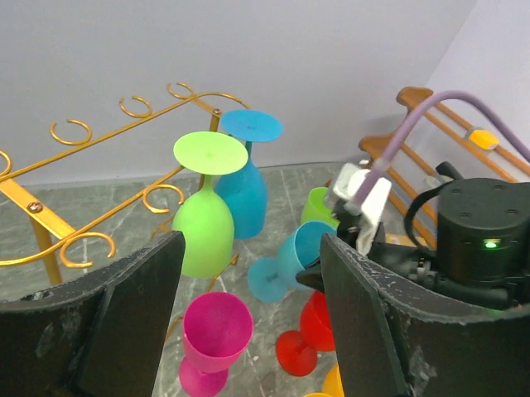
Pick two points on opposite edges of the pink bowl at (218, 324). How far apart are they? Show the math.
Real size ≈ 9.1 cm
Edges: (217, 292), (217, 371)
Apparent size = 371 - 292 = 79 px
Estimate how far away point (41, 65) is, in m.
0.529
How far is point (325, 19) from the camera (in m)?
0.659
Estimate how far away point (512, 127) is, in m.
0.722
